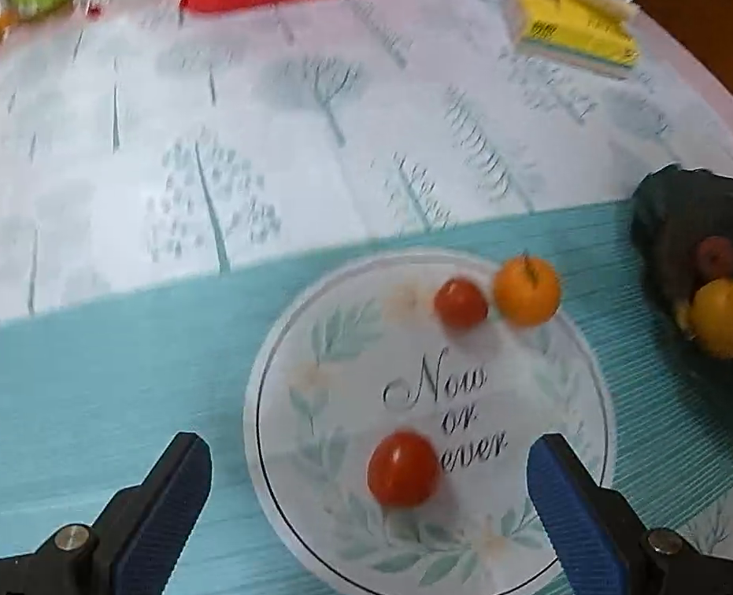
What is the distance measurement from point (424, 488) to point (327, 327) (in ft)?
0.330

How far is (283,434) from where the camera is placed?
0.226 m

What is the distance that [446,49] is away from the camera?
420mm

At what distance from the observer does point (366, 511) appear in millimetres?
211

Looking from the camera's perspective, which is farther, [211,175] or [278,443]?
[211,175]

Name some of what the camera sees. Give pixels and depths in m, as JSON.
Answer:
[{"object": "tangerine", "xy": [526, 288], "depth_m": 0.248}, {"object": "smaller tomato", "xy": [461, 301], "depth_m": 0.250}, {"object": "red tomato", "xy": [402, 467], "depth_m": 0.198}]

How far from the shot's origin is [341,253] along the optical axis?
11.16 inches

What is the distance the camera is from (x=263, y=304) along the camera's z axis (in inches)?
10.27

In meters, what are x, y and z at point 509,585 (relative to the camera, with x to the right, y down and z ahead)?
(0.070, 0.139, 0.197)

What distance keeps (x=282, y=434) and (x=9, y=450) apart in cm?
15.5

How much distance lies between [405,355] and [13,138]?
36.3cm

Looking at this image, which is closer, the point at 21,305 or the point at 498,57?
the point at 21,305

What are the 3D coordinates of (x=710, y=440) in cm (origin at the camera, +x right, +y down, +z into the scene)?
(22.2, 9.0, 24.4)

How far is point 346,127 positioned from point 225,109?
0.096m

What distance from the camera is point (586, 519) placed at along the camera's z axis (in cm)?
7.9

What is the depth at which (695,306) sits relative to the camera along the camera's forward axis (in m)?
0.260

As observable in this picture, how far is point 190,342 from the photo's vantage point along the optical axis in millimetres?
245

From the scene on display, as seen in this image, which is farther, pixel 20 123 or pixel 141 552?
pixel 20 123
